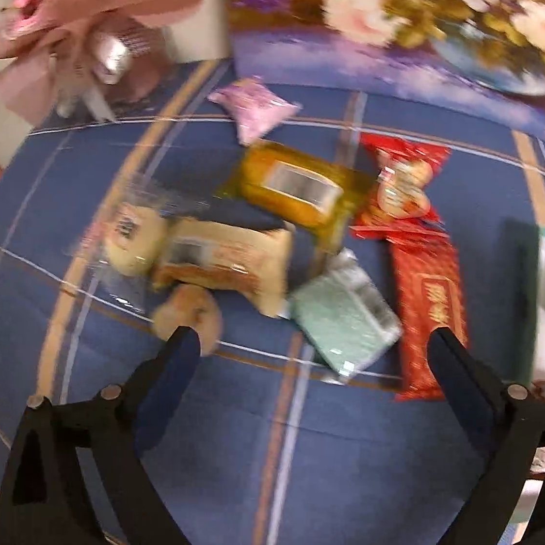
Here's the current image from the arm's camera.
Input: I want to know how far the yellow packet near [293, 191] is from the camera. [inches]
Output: about 8 inches
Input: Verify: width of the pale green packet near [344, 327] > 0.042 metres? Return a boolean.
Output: true
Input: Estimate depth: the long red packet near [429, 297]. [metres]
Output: about 0.19 metres
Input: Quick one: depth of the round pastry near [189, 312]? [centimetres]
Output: about 18 centimetres
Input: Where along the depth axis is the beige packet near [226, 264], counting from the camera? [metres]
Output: about 0.18 metres
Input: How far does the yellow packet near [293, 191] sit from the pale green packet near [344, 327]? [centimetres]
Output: about 10 centimetres
